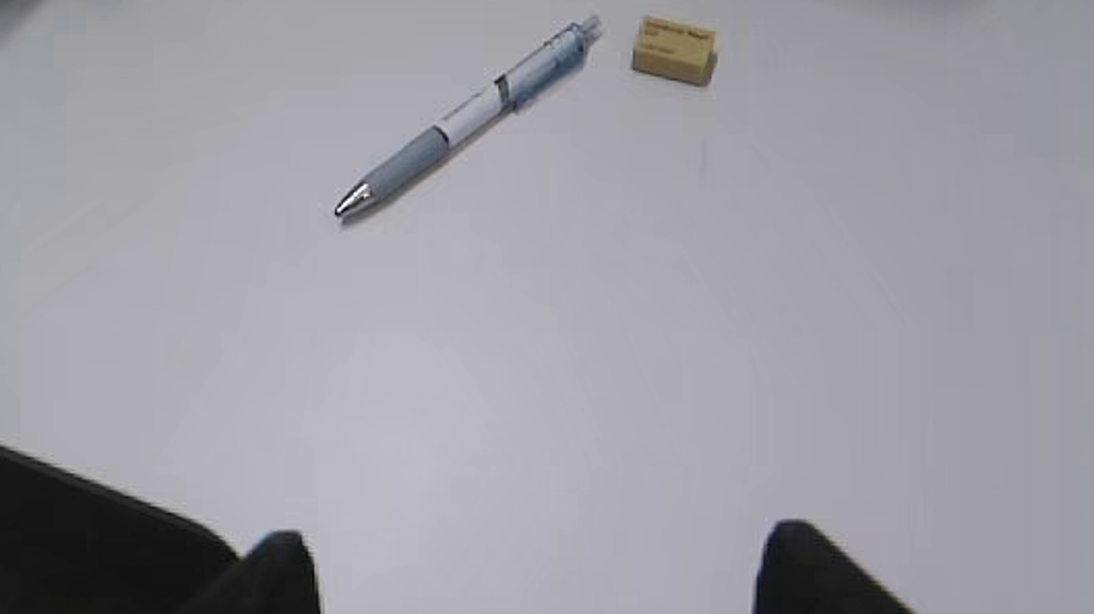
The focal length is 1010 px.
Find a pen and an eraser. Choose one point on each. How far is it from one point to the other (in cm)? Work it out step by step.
Pen: pixel (561, 54), depth ≈ 42.6 cm
Eraser: pixel (677, 50), depth ≈ 42.5 cm
Gap across the image ≈ 4.8 cm
Depth gap = 42.6 - 42.5 = 0.1 cm
Distance = √(gap across the image² + depth gap²) = √(4.8² + 0.1²) = 4.8 cm
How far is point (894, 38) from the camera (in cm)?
44.6
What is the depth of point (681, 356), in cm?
37.0
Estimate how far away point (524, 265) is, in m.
0.386
